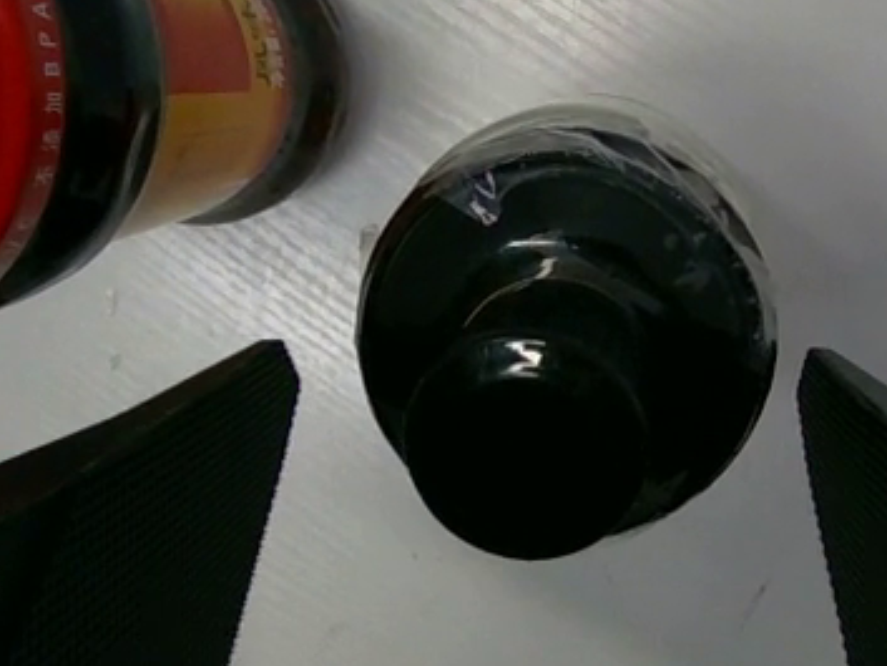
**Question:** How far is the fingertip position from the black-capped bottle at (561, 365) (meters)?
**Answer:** about 0.044 m

